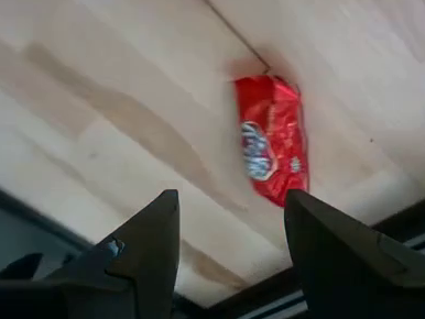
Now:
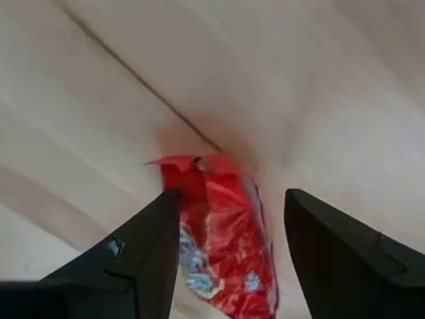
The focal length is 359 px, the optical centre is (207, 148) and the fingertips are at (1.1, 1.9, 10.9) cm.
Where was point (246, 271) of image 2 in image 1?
[292, 154]
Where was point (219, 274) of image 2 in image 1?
[275, 156]
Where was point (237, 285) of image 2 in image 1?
[286, 166]
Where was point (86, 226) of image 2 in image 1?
[172, 140]
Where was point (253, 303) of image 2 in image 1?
[294, 184]
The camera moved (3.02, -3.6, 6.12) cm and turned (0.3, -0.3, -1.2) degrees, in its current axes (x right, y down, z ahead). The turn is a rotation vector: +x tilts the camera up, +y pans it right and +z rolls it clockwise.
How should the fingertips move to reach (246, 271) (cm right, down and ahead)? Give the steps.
Match in image 1: (292, 154)
Lens distortion: small
Without the rotation = (292, 154) rotated by (-0.3, 0.3, 1.2) degrees = (294, 158)
Disparity in y = 158 - 271 = -113 px
Pixels from centre = 158 - 148 = 10 px
Depth = (focal length * move down - pixels from centre * move ahead) / disparity = (359 * (-3.6) - 10 * 6.12) / (-113) = (-1292.4 - 61.2) / (-113) = -1353.6 / (-113) = 12.0 cm
Right of the camera = (x - centre x) * depth / focal length = (246 - 207) * 12.0 / 359 = 1.3 cm
Down from the camera = (y - centre y) * depth / focal length = (271 - 148) * 12.0 / 359 = 4.1 cm
Offset = (right, down, depth) - fingertips = (1.3, 4.1, 12.0) - (1.1, 1.9, 10.9) = (0.2, 2.2, 1.1) cm
Would the fingertips close on that exact spot? no
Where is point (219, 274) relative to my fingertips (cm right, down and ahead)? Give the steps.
Match in image 1: (275, 156)
Lens distortion: small
Without the rotation = (275, 156) rotated by (-0.3, 0.3, 1.2) degrees = (277, 159)
Disparity in y = 159 - 274 = -115 px
Pixels from centre = 159 - 148 = 11 px
Depth = (focal length * move down - pixels from centre * move ahead) / disparity = (359 * (-3.6) - 11 * 6.12) / (-115) = (-1292.4 - 67.32) / (-115) = -1359.72 / (-115) = 11.8 cm
Right of the camera = (x - centre x) * depth / focal length = (219 - 207) * 11.8 / 359 = 0.4 cm
Down from the camera = (y - centre y) * depth / focal length = (274 - 148) * 11.8 / 359 = 4.1 cm
Offset = (right, down, depth) - fingertips = (0.4, 4.1, 11.8) - (1.1, 1.9, 10.9) = (-0.7, 2.2, 0.9) cm
Would the fingertips close on that exact spot? no
